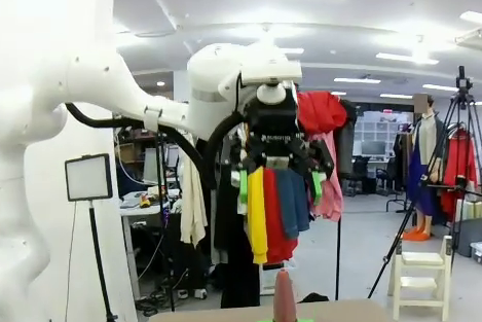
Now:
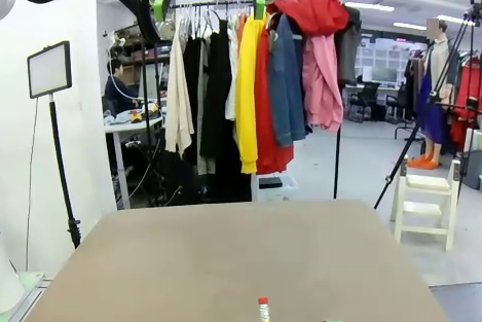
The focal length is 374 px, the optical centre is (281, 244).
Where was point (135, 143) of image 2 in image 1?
[140, 224]
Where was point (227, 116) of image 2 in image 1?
[239, 211]
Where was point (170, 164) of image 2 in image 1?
[176, 245]
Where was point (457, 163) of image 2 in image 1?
[449, 238]
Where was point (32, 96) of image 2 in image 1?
[70, 199]
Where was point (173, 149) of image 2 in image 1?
[188, 240]
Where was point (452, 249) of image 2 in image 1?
[448, 319]
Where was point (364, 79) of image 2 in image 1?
[354, 153]
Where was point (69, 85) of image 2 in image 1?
[110, 196]
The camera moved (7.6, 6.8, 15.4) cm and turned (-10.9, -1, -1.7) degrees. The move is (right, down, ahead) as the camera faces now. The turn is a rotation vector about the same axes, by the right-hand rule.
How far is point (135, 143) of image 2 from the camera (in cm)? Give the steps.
In image 1: (140, 224)
Lens distortion: too large to triangulate
Estimated depth ≈ 321.7 cm
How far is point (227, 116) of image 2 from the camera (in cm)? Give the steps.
In image 1: (239, 211)
Lens distortion: too large to triangulate
Estimated depth ≈ 161.6 cm
